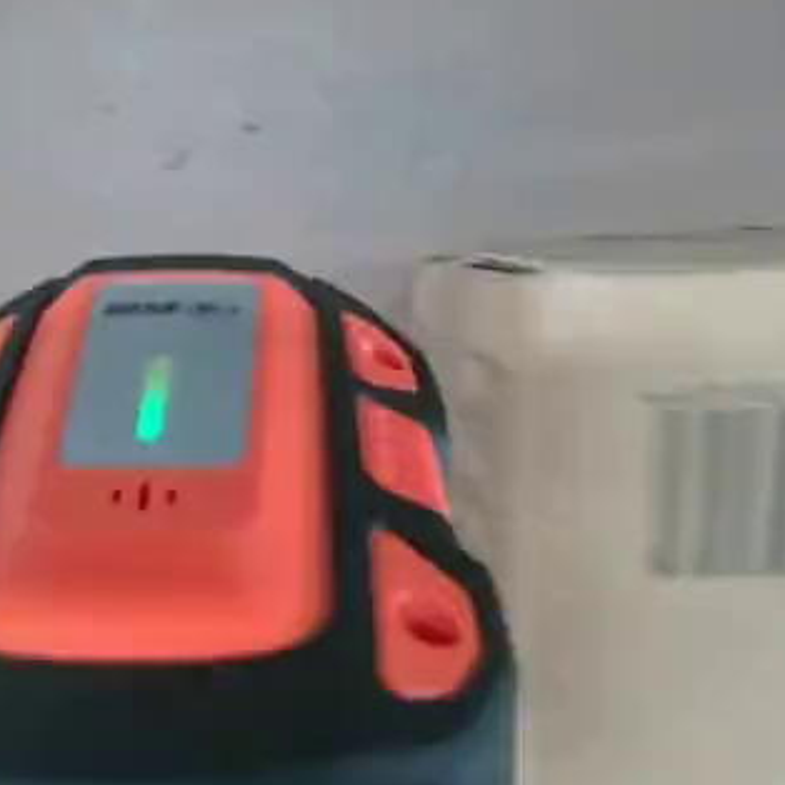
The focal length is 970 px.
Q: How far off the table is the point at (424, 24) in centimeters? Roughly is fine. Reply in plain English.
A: Its height is 0 cm.
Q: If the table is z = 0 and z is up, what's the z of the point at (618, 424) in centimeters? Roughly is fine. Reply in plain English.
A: Its height is 23 cm.
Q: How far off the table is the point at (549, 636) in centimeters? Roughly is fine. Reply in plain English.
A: It's 23 cm up.
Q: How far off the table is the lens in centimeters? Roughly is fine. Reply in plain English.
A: The camera is at 44 cm.
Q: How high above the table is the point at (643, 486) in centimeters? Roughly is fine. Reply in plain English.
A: Its height is 23 cm.
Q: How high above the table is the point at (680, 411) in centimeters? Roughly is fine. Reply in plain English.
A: It's 23 cm up.
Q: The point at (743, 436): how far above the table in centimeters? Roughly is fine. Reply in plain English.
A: It's 24 cm up.
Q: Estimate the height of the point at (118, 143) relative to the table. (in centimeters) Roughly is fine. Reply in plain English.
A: It's 0 cm up.
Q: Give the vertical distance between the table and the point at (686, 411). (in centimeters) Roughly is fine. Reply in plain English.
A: It's 23 cm up.
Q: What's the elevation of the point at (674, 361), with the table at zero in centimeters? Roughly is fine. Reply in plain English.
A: Its height is 23 cm.
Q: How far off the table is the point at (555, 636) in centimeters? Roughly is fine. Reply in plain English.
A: Its height is 23 cm.
